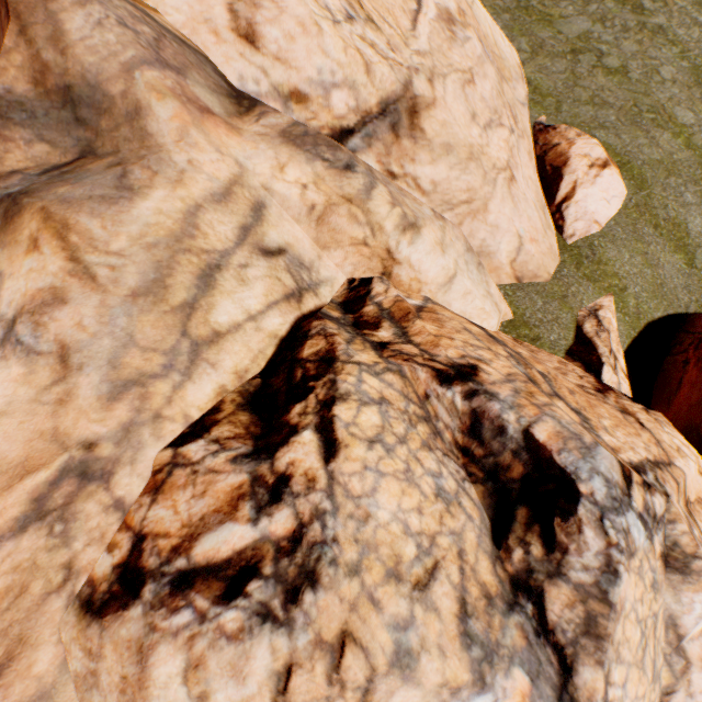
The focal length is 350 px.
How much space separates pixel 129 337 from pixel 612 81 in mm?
16068

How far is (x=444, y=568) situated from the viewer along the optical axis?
2871 millimetres

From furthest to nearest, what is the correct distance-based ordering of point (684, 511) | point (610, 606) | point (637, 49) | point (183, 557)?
1. point (637, 49)
2. point (684, 511)
3. point (610, 606)
4. point (183, 557)

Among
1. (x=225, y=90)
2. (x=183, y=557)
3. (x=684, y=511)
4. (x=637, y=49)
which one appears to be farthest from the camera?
(x=637, y=49)

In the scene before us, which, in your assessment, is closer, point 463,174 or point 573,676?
point 573,676

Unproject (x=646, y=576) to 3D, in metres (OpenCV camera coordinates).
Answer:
(2.94, 2.24, 3.49)

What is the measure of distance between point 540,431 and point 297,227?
4.55m

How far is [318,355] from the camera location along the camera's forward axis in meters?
4.14

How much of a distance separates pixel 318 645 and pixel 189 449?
194cm

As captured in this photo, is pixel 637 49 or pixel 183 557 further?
pixel 637 49

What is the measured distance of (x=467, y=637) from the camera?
2.57 meters

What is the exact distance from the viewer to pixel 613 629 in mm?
2918

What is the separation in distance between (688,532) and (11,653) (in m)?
6.30

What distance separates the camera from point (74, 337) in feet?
11.2

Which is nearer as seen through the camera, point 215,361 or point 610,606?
point 610,606

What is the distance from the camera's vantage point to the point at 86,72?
4375 millimetres

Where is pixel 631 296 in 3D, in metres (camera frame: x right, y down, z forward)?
(6.84, -1.33, 8.57)

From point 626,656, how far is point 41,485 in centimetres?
514

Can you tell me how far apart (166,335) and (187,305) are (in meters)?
0.45

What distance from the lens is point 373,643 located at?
7.46ft

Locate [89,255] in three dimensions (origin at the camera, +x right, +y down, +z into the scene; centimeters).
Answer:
(-273, -100, 366)

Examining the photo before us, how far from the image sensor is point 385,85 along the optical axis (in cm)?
709

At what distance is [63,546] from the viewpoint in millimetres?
2820
